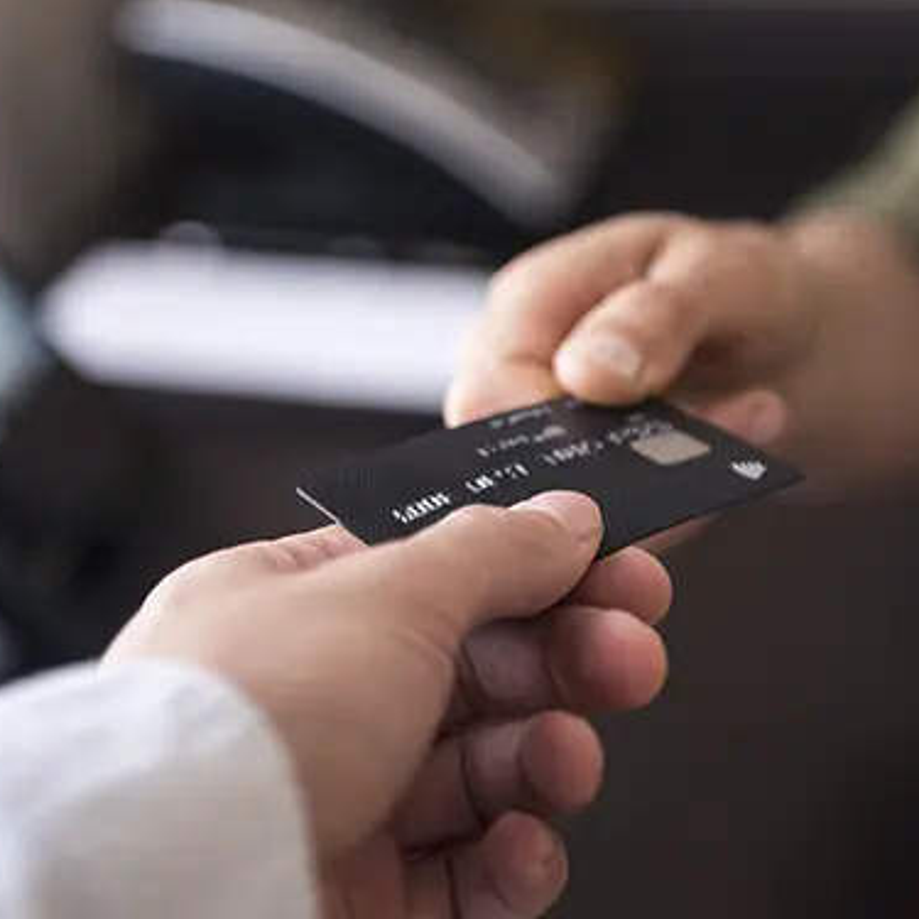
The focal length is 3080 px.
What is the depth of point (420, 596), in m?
0.474
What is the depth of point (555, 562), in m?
0.488
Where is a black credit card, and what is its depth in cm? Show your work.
Location: (555, 457)
Edge pixels: (300, 486), (790, 466)
Apparent span = √((790 - 300)² + (486 - 466)²) = 490 px
Actual span ≈ 8.2 cm
Depth = focal length × actual span / apparent span = 3080 × 8.2 / 490 = 51.5 cm
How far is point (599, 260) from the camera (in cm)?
60.7
